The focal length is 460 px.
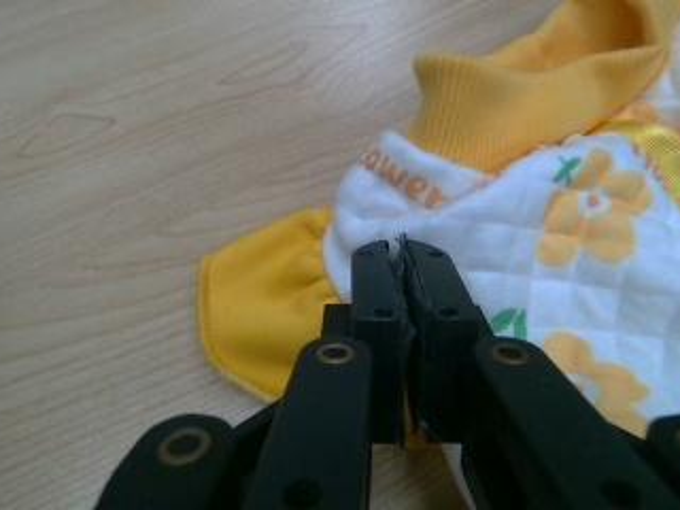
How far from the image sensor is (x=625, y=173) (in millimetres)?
118

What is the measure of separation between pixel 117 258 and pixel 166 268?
0.015 meters

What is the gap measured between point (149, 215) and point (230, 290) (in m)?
0.037

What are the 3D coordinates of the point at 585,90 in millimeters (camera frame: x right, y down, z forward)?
(72, -48, 133)

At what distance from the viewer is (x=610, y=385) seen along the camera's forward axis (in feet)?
0.308

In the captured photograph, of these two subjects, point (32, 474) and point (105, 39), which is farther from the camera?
point (105, 39)

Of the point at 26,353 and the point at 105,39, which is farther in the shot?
the point at 105,39

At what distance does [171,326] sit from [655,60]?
0.540 feet

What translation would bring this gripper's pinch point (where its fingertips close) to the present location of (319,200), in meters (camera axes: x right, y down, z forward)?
(-0.018, -0.024, 0.026)

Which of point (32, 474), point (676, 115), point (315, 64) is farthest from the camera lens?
point (315, 64)

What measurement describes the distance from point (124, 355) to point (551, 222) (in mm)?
111

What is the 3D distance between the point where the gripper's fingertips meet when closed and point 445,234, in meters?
0.019

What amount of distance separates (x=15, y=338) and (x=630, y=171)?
0.165 metres

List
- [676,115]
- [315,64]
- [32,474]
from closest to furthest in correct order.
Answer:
[32,474] → [676,115] → [315,64]

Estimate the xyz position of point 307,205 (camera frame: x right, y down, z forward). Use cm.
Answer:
(-1.0, -1.5, 13.9)

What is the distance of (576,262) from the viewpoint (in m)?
0.106

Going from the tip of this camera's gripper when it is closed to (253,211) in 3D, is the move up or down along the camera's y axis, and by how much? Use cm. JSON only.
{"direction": "up", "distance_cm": 2.1}

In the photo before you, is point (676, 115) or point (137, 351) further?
point (676, 115)

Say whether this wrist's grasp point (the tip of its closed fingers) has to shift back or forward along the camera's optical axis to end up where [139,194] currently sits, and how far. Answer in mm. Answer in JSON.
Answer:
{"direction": "forward", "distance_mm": 27}

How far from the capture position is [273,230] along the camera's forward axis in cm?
13.3

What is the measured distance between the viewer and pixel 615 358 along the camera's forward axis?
0.098m

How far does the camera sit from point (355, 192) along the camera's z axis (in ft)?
0.387

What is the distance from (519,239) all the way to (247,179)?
0.082 meters

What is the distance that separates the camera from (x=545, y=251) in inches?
4.23

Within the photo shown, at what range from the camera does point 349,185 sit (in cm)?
12.0

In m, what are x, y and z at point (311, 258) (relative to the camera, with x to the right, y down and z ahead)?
(-0.007, 0.001, 0.112)

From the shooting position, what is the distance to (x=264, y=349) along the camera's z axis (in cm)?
9.9
